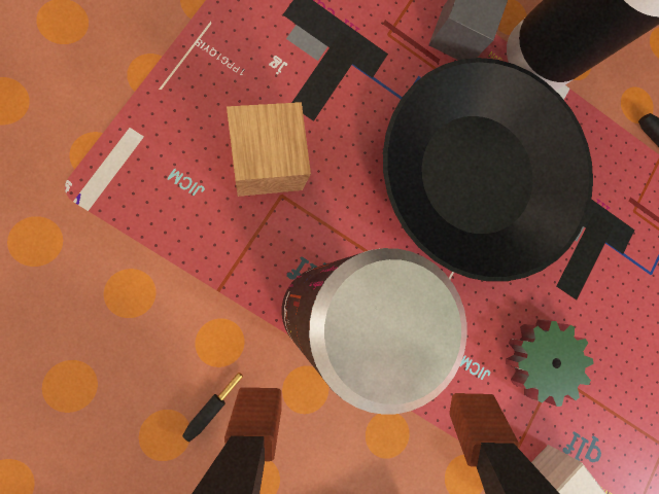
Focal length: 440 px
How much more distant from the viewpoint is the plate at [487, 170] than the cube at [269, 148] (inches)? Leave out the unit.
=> 2.4
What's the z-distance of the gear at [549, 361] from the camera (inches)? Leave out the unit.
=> 10.9
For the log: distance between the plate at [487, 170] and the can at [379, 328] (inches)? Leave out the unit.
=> 7.7
